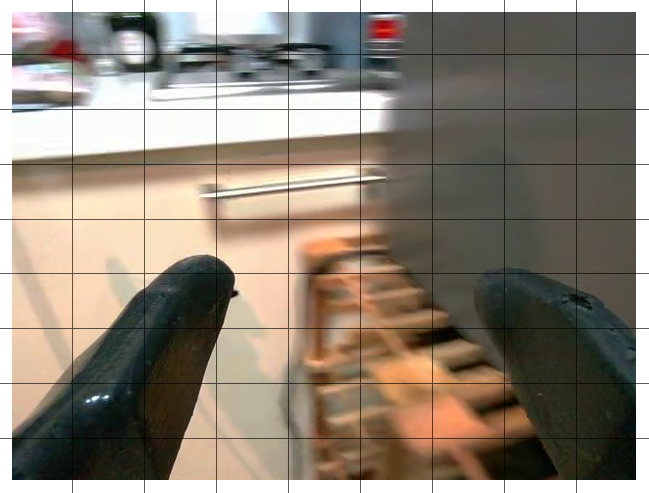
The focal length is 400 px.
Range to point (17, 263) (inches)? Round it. ~17 inches
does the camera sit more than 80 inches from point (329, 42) no
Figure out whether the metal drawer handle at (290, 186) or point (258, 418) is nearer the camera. the metal drawer handle at (290, 186)
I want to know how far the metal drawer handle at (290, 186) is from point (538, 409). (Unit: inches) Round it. ~15 inches
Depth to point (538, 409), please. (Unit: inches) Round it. ~3 inches
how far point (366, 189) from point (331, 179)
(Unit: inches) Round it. ~2 inches
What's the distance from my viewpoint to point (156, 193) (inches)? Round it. ~16 inches
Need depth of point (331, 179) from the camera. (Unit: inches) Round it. ~18 inches
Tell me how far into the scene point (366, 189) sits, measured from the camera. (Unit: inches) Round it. ~19 inches
